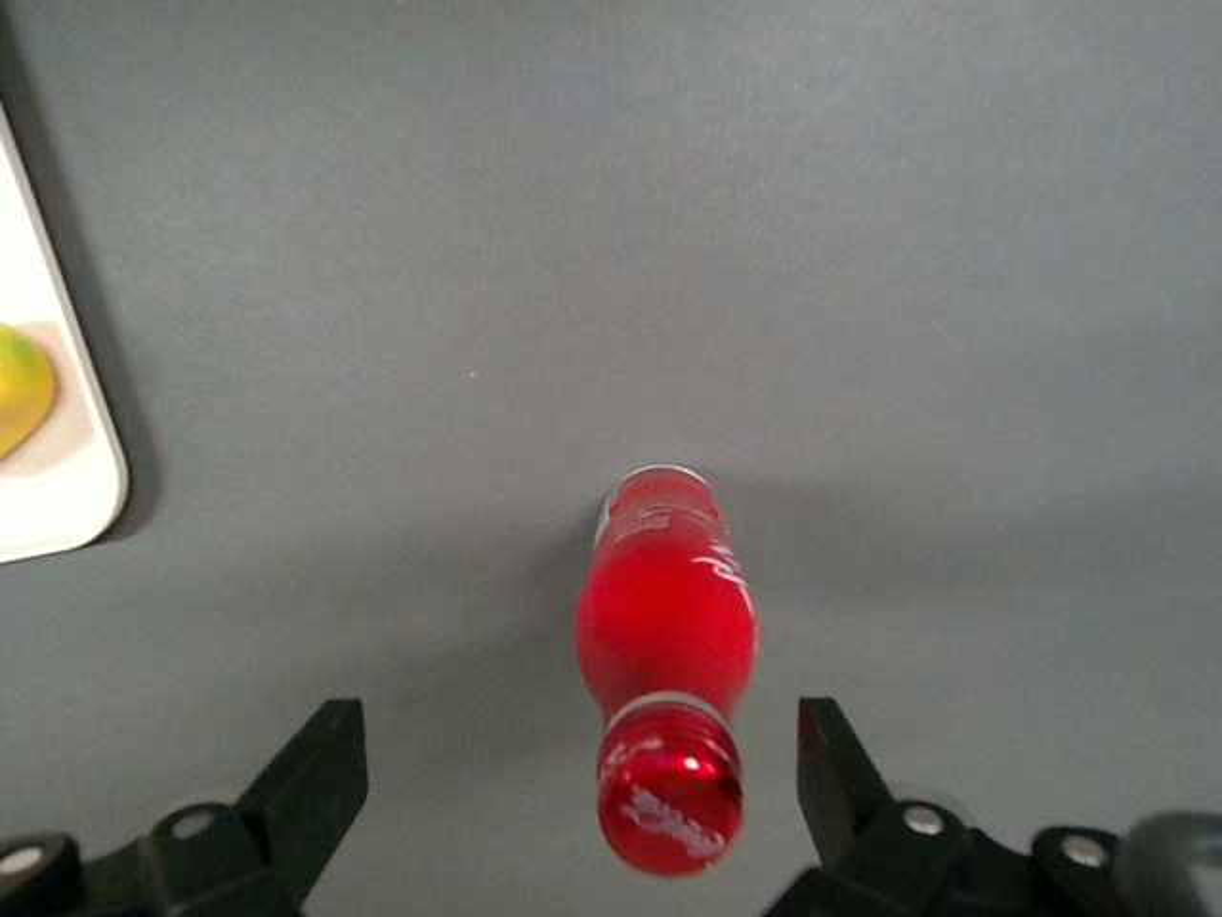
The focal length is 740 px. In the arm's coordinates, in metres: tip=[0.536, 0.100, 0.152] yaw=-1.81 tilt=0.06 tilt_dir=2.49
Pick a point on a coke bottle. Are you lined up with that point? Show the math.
Coke bottle: pixel (663, 606)
Spot straight below the gripper: (581, 667)
Gap right in the image ≈ 0.020 m
Gap up in the image ≈ 0.015 m
Image right, in the arm's axes = (cos(yaw), sin(yaw)) = (cos(-1.81), sin(-1.81)) = (-0.237, -0.972)
Image up, in the arm's axes = (-sin(yaw), cos(yaw)) = (0.972, -0.237)
Move = gap right × image right + gap up × image up = 0.020 × (-0.237, -0.972) + 0.015 × (0.972, -0.237) = (0.010, -0.023) m
Goal = tip + move = (0.536, 0.100) + (0.010, -0.023) = (0.546, 0.077) m
Distance to move = √(0.010² + (-0.023)²) = 0.025 m
Lined up (within 0.02 m)? 0.025 ≥ 0.02, so no
